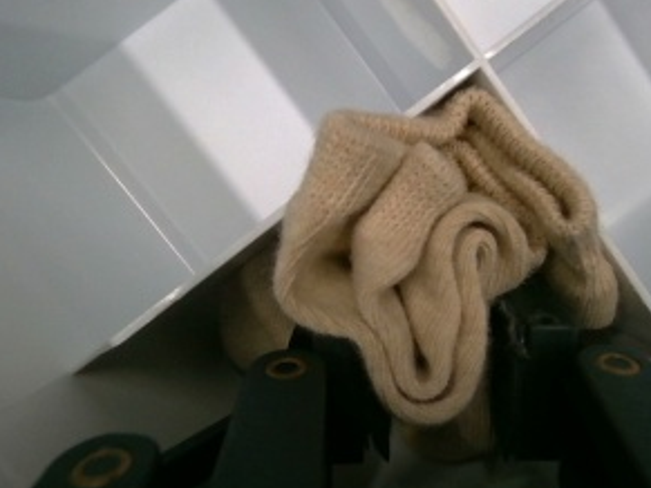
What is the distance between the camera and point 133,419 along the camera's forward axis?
0.266ft

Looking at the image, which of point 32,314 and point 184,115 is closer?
point 32,314

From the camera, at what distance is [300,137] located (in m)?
0.126

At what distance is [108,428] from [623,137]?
0.441 feet

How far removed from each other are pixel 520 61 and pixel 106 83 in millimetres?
105

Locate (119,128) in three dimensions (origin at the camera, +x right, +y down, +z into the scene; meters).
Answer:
(-0.051, -0.029, 0.128)

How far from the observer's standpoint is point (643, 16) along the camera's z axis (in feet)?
0.397

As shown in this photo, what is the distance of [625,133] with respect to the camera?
0.405 ft

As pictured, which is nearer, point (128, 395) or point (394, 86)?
point (128, 395)

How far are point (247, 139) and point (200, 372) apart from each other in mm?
59

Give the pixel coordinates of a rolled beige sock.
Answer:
[432, 254]

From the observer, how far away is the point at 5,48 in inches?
4.10

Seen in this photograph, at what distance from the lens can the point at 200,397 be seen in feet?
0.324

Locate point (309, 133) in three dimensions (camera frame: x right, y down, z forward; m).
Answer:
(-0.004, -0.028, 0.126)

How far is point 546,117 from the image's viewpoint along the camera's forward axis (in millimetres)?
124

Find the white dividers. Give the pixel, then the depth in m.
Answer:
(184,128), 0.127 m

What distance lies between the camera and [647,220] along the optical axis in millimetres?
123

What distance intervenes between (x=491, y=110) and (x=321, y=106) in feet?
0.226
